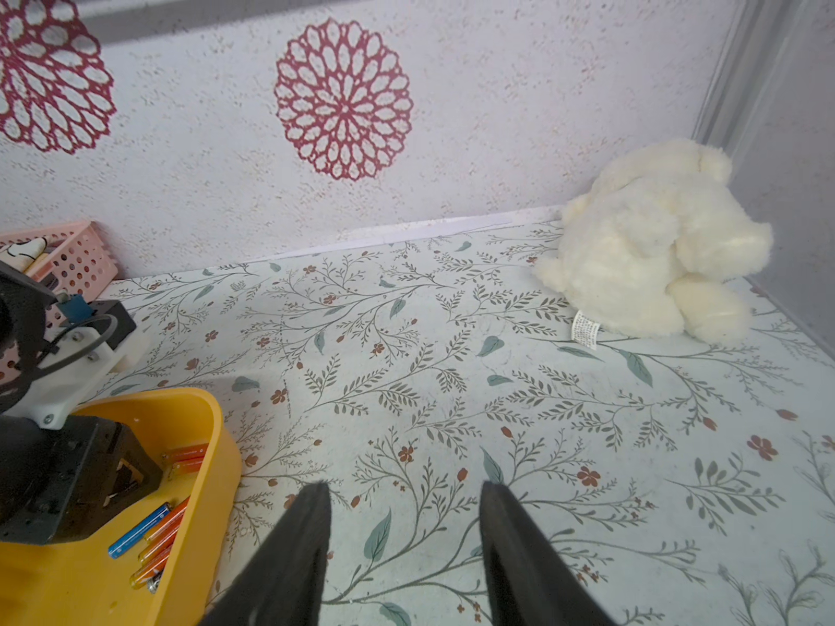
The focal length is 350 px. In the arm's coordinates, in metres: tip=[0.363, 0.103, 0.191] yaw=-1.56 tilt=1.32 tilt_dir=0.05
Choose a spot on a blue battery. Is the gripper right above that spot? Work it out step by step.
Blue battery: at (131, 538)
Going straight down, the gripper lands: below the picture
Error right in the picture: about -0.239 m
Error up in the picture: about 0.054 m
Picture right, in the arm's axes = (cos(yaw), sin(yaw)) = (cos(-1.56), sin(-1.56)) = (0.011, -1.000)
Picture up, in the arm's axes = (-sin(yaw), cos(yaw)) = (1.000, 0.011)
Move = error right * picture right + error up * picture up = -0.239 * (0.011, -1.000) + 0.054 * (1.000, 0.011) = (0.051, 0.240) m
Target = tip + move = (0.363, 0.103) + (0.051, 0.240) = (0.414, 0.343) m
Length of the move = sqrt(0.051^2 + 0.240^2) = 0.245 m
Lined up (within 0.02 m)? 0.245 >= 0.02, so no
